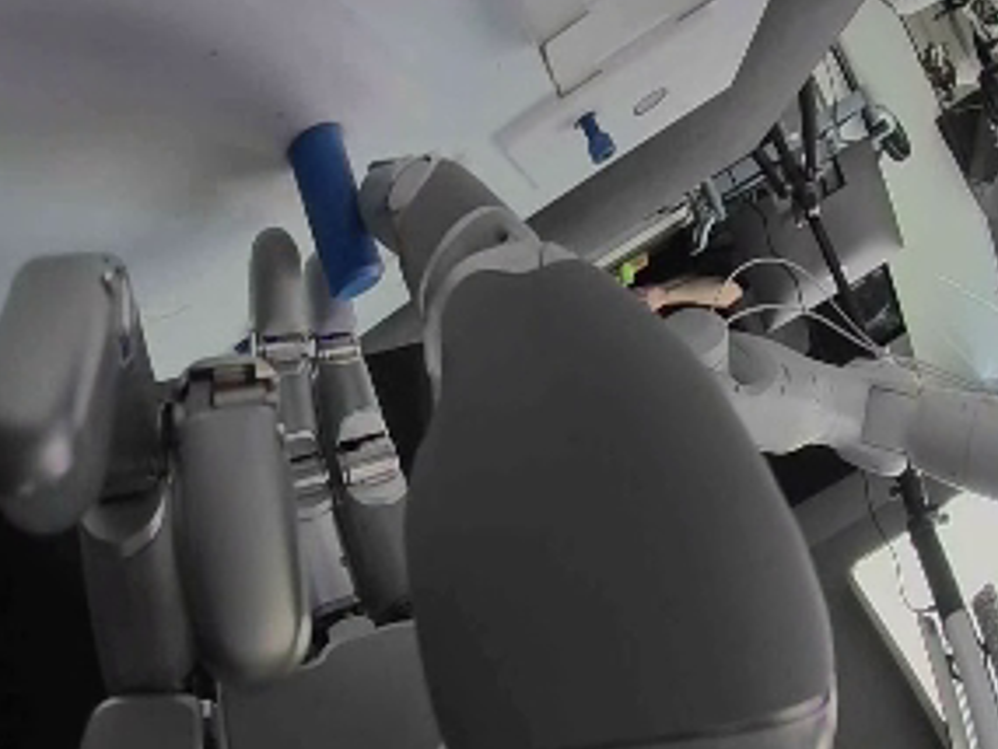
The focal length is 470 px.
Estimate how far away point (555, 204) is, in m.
0.38
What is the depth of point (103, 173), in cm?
10.0
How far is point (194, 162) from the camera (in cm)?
12.1
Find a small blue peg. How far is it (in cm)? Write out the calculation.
Location: (330, 204)
Endpoints: (309, 127), (360, 291)
Span in the image = sqrt((360 - 309)^2 + (291 - 127)^2) = 172 px
Actual span: about 4.2 cm
Distance = focal length * actual span / span in the image = 470 * 4.2 / 172 = 11.5 cm
